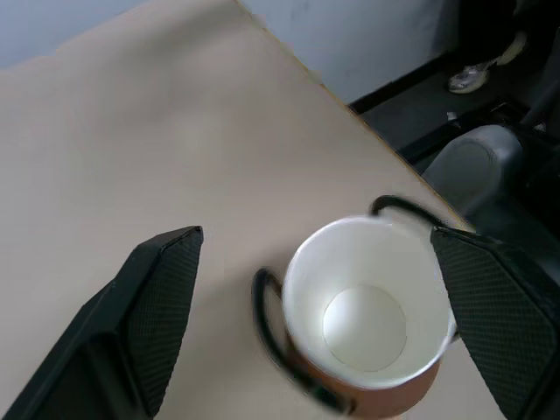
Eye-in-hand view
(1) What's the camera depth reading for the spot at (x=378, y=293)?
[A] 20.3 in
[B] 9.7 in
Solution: [B]
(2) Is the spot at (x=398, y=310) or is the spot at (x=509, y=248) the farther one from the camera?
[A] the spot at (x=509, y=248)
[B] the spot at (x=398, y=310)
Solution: [B]
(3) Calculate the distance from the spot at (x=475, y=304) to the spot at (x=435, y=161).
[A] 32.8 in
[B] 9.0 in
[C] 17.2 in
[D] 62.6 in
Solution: [C]
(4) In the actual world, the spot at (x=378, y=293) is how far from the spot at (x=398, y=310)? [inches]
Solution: 0.7 in
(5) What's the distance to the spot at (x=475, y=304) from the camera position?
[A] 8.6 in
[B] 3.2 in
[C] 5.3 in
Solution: [B]
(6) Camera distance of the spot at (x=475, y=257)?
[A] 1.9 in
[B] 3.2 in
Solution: [B]
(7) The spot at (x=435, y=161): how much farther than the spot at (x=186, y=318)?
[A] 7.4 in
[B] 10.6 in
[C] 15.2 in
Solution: [C]
